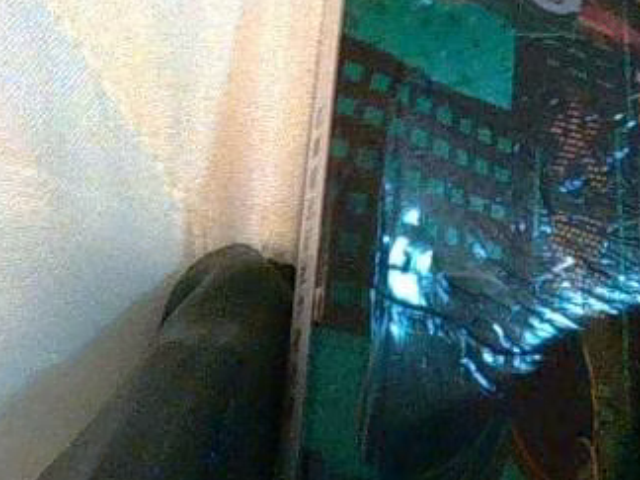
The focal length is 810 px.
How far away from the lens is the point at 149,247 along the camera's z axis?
0.316ft

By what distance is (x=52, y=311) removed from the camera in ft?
0.299

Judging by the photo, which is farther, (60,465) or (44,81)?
(44,81)

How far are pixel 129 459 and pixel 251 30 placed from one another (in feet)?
0.183

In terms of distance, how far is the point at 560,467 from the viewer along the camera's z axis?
0.278 ft

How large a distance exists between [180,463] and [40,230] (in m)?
0.038

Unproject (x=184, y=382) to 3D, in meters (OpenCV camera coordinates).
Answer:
(-0.011, 0.012, 0.071)

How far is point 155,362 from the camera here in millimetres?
74

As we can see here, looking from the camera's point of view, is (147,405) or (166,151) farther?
(166,151)

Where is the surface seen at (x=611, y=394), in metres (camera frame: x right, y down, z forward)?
(0.033, 0.017, 0.087)

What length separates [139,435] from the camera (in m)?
0.067

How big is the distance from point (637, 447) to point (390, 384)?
30 millimetres

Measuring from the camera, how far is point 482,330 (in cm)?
8.6

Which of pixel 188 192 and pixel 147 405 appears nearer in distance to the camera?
pixel 147 405

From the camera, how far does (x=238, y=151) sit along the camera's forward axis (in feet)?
0.323

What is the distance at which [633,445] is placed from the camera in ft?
0.285

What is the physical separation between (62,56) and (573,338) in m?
0.065

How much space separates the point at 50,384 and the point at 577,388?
0.057m

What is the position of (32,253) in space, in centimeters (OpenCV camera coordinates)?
(-3.1, 0.2, 9.1)

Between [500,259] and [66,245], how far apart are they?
48 mm

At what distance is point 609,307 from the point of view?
89mm
